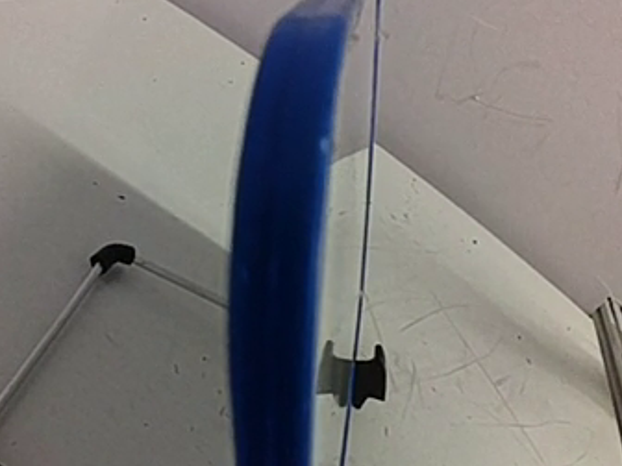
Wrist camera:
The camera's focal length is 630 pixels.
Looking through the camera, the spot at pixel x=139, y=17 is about 0.642 m away.
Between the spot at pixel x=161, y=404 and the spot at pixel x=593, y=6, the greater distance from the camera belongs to the spot at pixel x=593, y=6.
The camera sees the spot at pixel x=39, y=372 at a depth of 0.252 m.
